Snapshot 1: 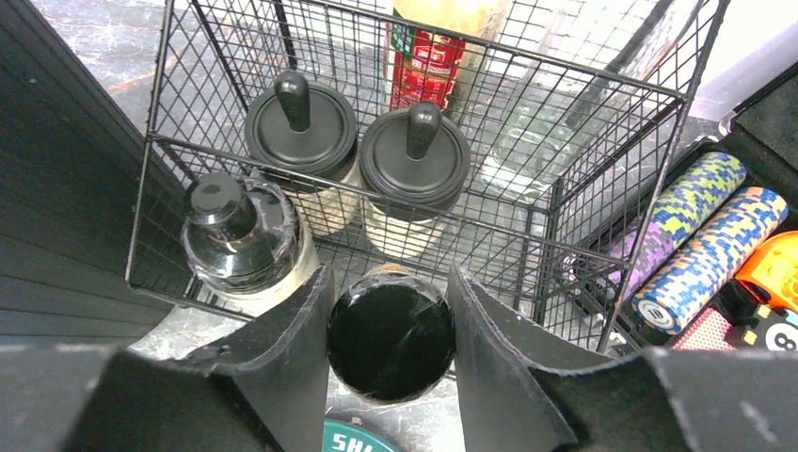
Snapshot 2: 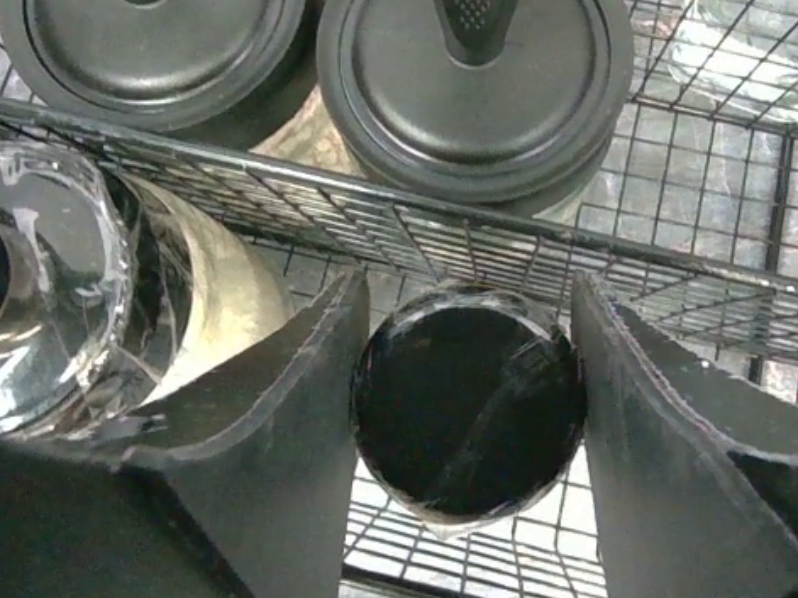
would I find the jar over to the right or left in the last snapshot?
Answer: left
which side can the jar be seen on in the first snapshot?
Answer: left
